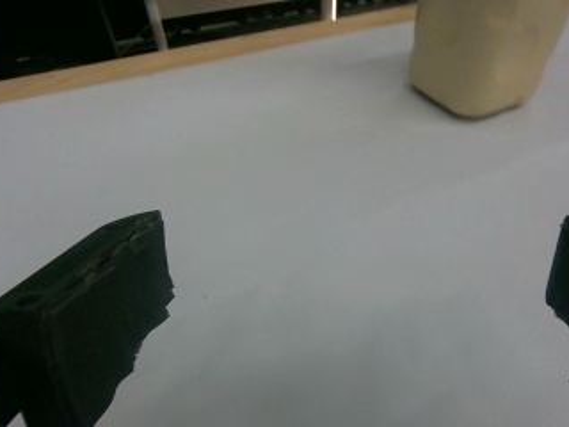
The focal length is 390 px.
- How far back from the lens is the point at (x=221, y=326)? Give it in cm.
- approx. 17.2 centimeters
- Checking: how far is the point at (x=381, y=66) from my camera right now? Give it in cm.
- approx. 34.8 centimeters
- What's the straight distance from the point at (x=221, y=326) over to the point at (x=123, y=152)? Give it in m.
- approx. 0.153 meters
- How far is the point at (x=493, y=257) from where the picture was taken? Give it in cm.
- approx. 18.9 centimeters
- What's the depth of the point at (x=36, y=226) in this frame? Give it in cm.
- approx. 22.1 centimeters
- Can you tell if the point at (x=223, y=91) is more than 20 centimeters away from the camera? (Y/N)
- Y
